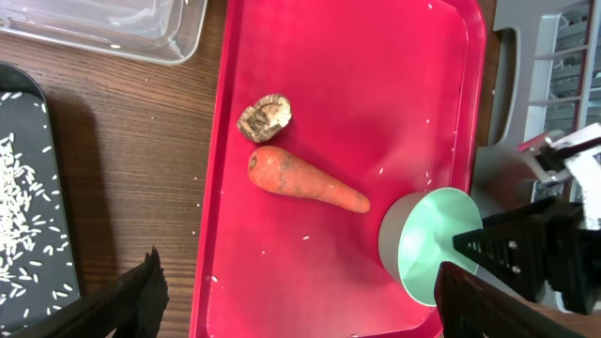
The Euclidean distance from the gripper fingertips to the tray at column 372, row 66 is 267 millimeters.
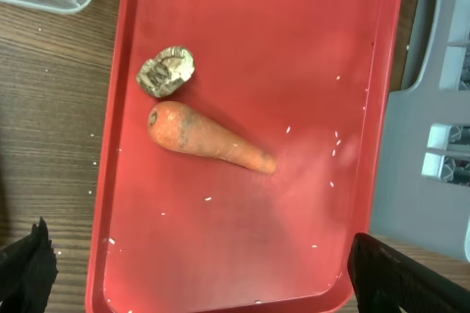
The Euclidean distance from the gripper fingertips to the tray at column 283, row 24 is 268 millimeters.
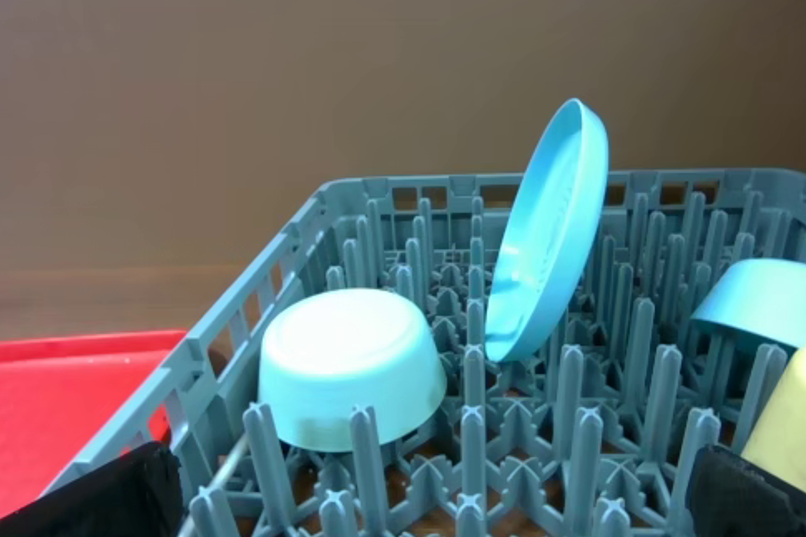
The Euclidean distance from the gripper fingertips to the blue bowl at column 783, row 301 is 273 millimeters.
